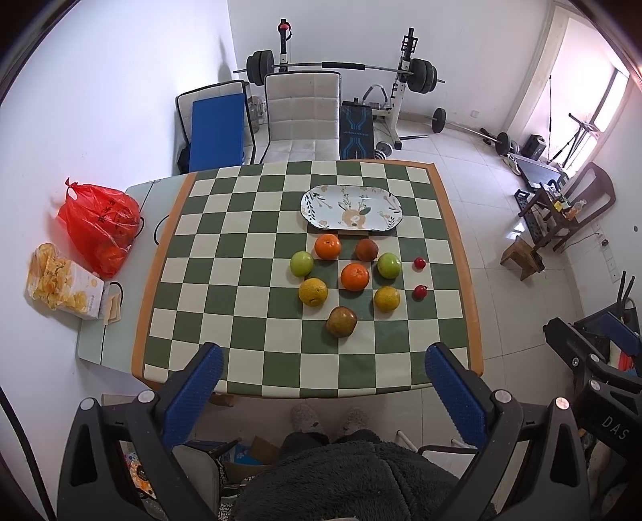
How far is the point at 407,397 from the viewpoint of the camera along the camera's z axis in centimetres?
108.3

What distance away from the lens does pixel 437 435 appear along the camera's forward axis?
97.7 cm

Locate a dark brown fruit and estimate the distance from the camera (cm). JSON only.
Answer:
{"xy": [366, 249], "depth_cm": 56.3}

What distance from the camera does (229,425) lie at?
3.320 ft

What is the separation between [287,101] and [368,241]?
3.374ft

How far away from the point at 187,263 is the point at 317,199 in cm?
40.2

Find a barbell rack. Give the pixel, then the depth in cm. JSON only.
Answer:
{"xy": [401, 80], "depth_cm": 153.9}

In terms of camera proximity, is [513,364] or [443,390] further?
[513,364]

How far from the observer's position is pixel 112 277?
0.57m

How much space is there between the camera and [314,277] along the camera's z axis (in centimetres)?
58.1

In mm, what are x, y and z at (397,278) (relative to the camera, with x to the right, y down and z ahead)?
(183, 15, 583)

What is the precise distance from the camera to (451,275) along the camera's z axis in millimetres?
588

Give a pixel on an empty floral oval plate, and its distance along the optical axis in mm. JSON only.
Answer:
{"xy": [351, 207], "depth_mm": 665}

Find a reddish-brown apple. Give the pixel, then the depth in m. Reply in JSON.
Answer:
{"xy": [341, 321], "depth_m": 0.478}

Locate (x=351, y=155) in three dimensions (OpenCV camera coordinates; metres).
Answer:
(0.207, -0.857, 1.653)

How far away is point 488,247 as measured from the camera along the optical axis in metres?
1.50

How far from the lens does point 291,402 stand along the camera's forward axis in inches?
42.62

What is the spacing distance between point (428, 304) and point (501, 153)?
2734mm

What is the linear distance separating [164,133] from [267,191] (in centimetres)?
84.2

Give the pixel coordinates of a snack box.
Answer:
(64, 287)

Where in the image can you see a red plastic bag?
(100, 225)

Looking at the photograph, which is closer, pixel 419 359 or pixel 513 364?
pixel 419 359

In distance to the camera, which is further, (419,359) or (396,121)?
(396,121)
